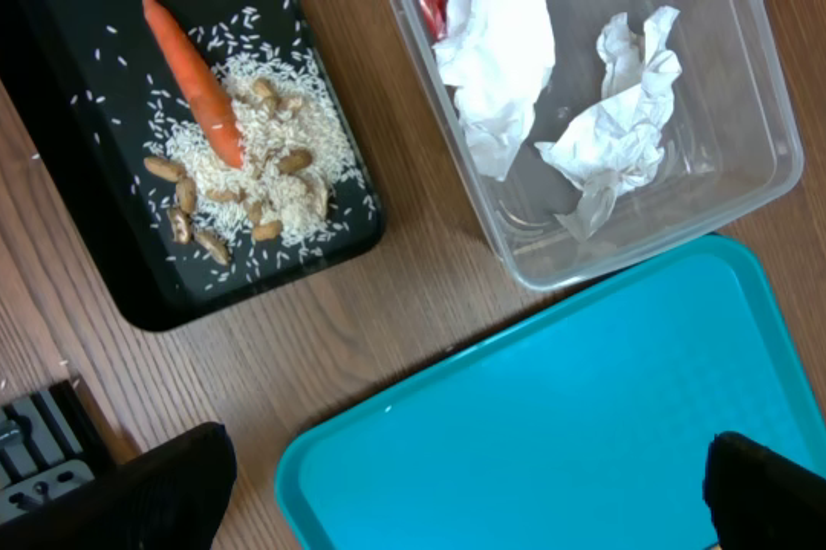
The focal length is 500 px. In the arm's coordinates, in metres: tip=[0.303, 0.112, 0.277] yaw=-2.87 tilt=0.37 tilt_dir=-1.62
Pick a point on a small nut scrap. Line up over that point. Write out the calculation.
Small nut scrap: at (205, 237)
Going straight down, the gripper lands at: (426, 280)
Error right in the picture: about -0.157 m
Error up in the picture: about 0.033 m
Picture right, in the arm's axes = (cos(yaw), sin(yaw)) = (cos(-2.87), sin(-2.87)) = (-0.963, -0.268)
Picture up, in the arm's axes = (-sin(yaw), cos(yaw)) = (0.268, -0.963)
Move = error right * picture right + error up * picture up = -0.157 * (-0.963, -0.268) + 0.033 * (0.268, -0.963) = (0.160, 0.010) m
New position = tip + move = (0.303, 0.112) + (0.160, 0.010) = (0.463, 0.122) m
Distance to move = sqrt(0.160^2 + 0.010^2) = 0.160 m
Lined up before moving (within 0.02 m)? 0.160 >= 0.02, so no
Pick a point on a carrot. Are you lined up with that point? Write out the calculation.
Carrot: at (210, 101)
Going straight down, the gripper lands at: (426, 280)
Error right in the picture: about -0.142 m
Error up in the picture: about 0.121 m
Picture right, in the arm's axes = (cos(yaw), sin(yaw)) = (cos(-2.87), sin(-2.87)) = (-0.963, -0.268)
Picture up, in the arm's axes = (-sin(yaw), cos(yaw)) = (0.268, -0.963)
Move = error right * picture right + error up * picture up = -0.142 * (-0.963, -0.268) + 0.121 * (0.268, -0.963) = (0.169, -0.078) m
New position = tip + move = (0.303, 0.112) + (0.169, -0.078) = (0.472, 0.034) m
Distance to move = sqrt(0.169^2 + (-0.078)^2) = 0.186 m
Lined up (within 0.02 m)? 0.186 >= 0.02, so no
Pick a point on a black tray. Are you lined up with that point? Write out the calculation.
Black tray: at (43, 35)
Going straight down, the gripper lands at: (426, 280)
Error right in the picture: about -0.255 m
Error up in the picture: about 0.166 m
Picture right, in the arm's axes = (cos(yaw), sin(yaw)) = (cos(-2.87), sin(-2.87)) = (-0.963, -0.268)
Picture up, in the arm's axes = (-sin(yaw), cos(yaw)) = (0.268, -0.963)
Move = error right * picture right + error up * picture up = -0.255 * (-0.963, -0.268) + 0.166 * (0.268, -0.963) = (0.290, -0.092) m
New position = tip + move = (0.303, 0.112) + (0.290, -0.092) = (0.593, 0.020) m
Distance to move = sqrt(0.290^2 + (-0.092)^2) = 0.304 m
Lined up (within 0.02 m)? 0.304 >= 0.02, so no
